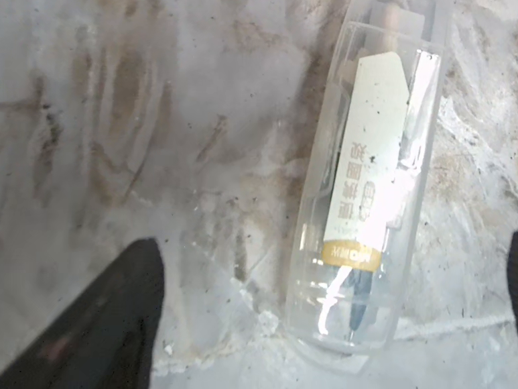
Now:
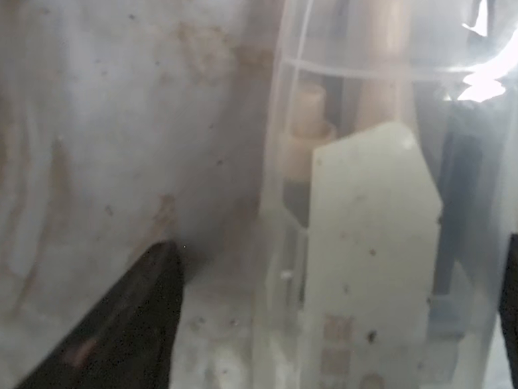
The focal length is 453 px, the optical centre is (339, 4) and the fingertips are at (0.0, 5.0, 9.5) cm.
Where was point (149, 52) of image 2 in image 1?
[219, 35]
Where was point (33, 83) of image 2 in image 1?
[159, 52]
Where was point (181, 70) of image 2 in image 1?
[234, 44]
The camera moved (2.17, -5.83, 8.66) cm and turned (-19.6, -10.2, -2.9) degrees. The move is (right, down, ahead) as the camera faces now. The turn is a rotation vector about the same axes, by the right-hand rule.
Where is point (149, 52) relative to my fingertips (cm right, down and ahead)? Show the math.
Same point in image 1: (219, 35)
Lens distortion: small
Without the rotation = (219, 35) rotated by (19.6, 10.2, 2.9) degrees = (303, -126)
Disparity in y = -126 − 52 = -178 px
Pixels from centre = -126 − 4 = -130 px
Depth = (focal length × move down − pixels from centre × move ahead) / disparity = (453 × (-5.83) − (-130) × 8.66) / (-178) = (-2640.99 − (-1125.8)) / (-178) = -1515.19 / (-178) = 8.5 cm
Right of the camera = (x − centre x) × depth / focal length = (149 − 339) × 8.5 / 453 = -3.6 cm
Down from the camera = (y − centre y) × depth / focal length = (52 − 4) × 8.5 / 453 = 0.9 cm
Offset = (right, down, depth) − fingertips = (-3.6, 0.9, 8.5) − (0.0, 5.0, 9.5) = (-3.6, -4.1, -1.0) cm
Between the fingers? no
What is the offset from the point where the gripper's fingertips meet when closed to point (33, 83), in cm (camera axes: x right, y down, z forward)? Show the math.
Same point in image 1: (159, 52)
Lens distortion: small
Without the rotation = (159, 52) rotated by (19.6, 10.2, 2.9) degrees = (246, -111)
Disparity in x = 246 − 33 = 213 px
Pixels from centre = 246 − 339 = -93 px
Depth = (focal length × move right − pixels from centre × move ahead) / disparity = (453 × 2.17 − (-93) × 8.66) / 213 = (983.01 − (-805.38)) / 213 = 1788.39 / 213 = 8.4 cm
Right of the camera = (x − centre x) × depth / focal length = (33 − 339) × 8.4 / 453 = -5.7 cm
Down from the camera = (y − centre y) × depth / focal length = (83 − 4) × 8.4 / 453 = 1.5 cm
Offset = (right, down, depth) − fingertips = (-5.7, 1.5, 8.4) − (0.0, 5.0, 9.5) = (-5.7, -3.5, -1.1) cm
Between the fingers? no
